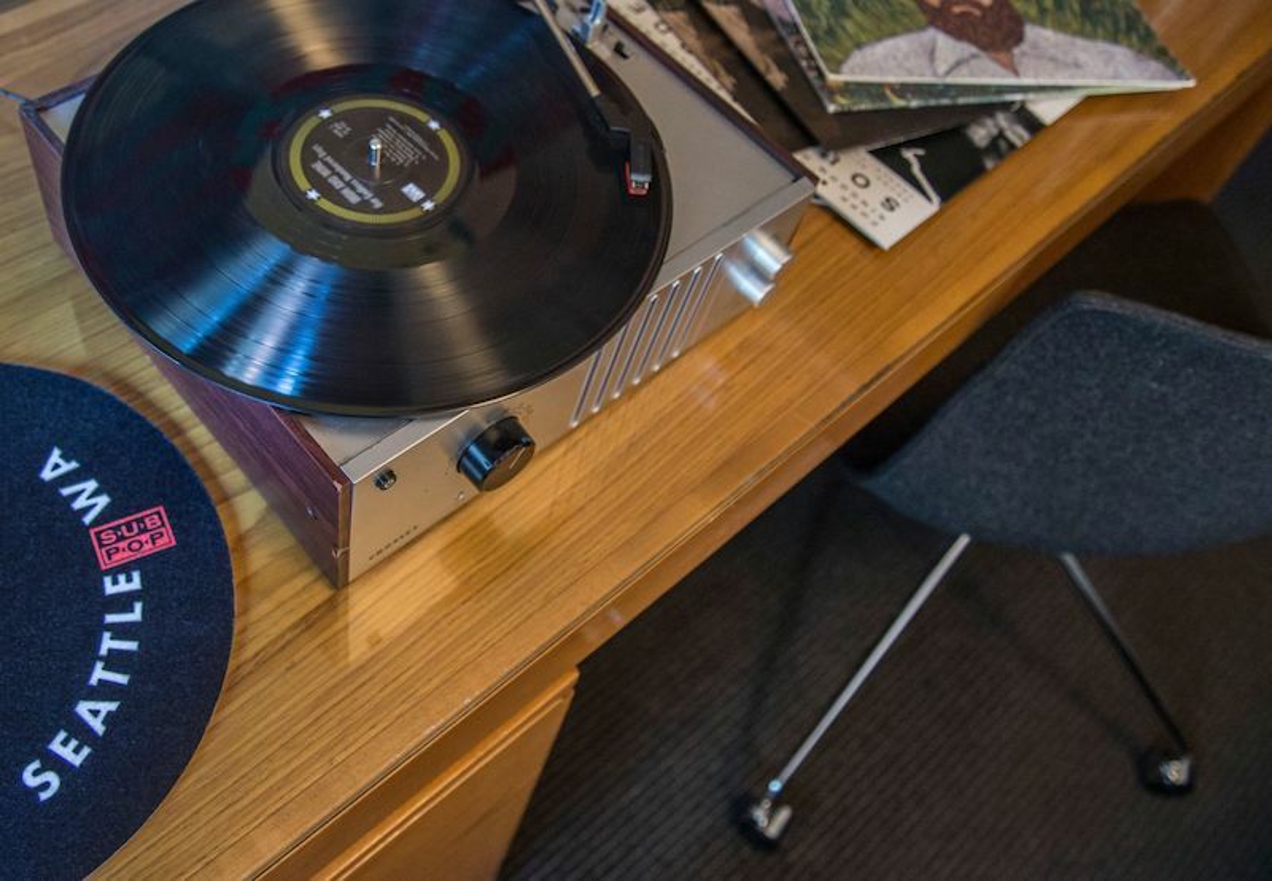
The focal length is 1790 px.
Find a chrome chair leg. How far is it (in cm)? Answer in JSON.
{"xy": [767, 805], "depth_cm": 162.3}
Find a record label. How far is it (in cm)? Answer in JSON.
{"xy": [374, 161], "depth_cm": 92.6}
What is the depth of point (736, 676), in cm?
172.7
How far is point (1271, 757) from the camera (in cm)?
181.9
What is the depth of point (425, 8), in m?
0.996
